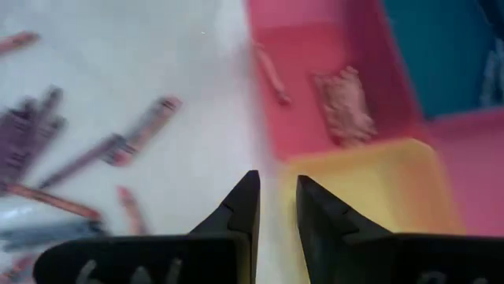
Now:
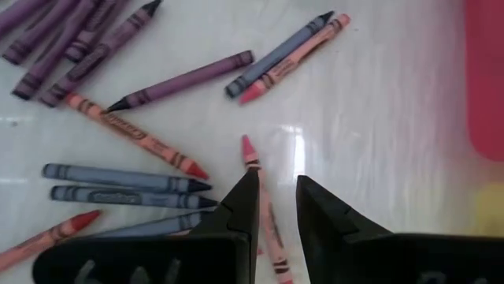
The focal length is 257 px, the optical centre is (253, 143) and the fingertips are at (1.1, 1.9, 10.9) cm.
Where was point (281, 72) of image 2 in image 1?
[140, 143]
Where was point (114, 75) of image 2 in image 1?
[37, 168]
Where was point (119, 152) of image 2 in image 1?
[44, 214]
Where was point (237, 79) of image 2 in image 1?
[108, 153]
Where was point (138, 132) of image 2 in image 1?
[55, 199]
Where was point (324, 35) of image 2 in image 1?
[162, 113]
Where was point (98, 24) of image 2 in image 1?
[24, 141]
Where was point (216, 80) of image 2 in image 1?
[100, 156]
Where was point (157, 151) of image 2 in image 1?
[68, 208]
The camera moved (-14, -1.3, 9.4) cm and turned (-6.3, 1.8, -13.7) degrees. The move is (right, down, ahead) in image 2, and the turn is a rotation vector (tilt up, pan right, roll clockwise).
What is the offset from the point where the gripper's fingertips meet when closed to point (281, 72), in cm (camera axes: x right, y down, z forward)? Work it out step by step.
Match in image 1: (140, 143)
Lens distortion: small
Corrected for the turn = (140, 143) rotated by (6.3, -1.8, 13.7) degrees = (136, 86)
Shift in x = 136 − 281 = -145 px
Pixels from centre = 136 − 253 = -117 px
Depth = (focal length × move right − pixels from centre × move ahead) ÷ shift = (257 × (-14) − (-117) × 9.4) ÷ (-145) = (-3598 − (-1099.8)) ÷ (-145) = -2498.2 ÷ (-145) = 17.2 cm
Right of the camera = (x − centre x) × depth ÷ focal length = (281 − 253) × 17.2 ÷ 257 = 1.9 cm
Down from the camera = (y − centre y) × depth ÷ focal length = (72 − 143) × 17.2 ÷ 257 = -4.8 cm
From the fingertips = (right, down, depth) − fingertips = (1.9, -4.8, 17.2) − (1.1, 1.9, 10.9) = (0.8, -6.7, 6.3) cm
Between the fingers? no
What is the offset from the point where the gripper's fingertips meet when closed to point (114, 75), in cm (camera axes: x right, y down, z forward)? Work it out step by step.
Match in image 1: (37, 168)
Lens distortion: small
Corrected for the turn = (37, 168) rotated by (6.3, -1.8, 13.7) degrees = (25, 86)
Shift in x = 25 − 114 = -89 px
Pixels from centre = 25 − 253 = -228 px
Depth = (focal length × move right − pixels from centre × move ahead) ÷ shift = (257 × (-14) − (-228) × 9.4) ÷ (-89) = (-3598 − (-2143.2)) ÷ (-89) = -1454.8 ÷ (-89) = 16.3 cm
Right of the camera = (x − centre x) × depth ÷ focal length = (114 − 253) × 16.3 ÷ 257 = -8.8 cm
Down from the camera = (y − centre y) × depth ÷ focal length = (75 − 143) × 16.3 ÷ 257 = -4.3 cm
From the fingertips = (right, down, depth) − fingertips = (-8.8, -4.3, 16.3) − (1.1, 1.9, 10.9) = (-9.9, -6.2, 5.4) cm
Between the fingers? no
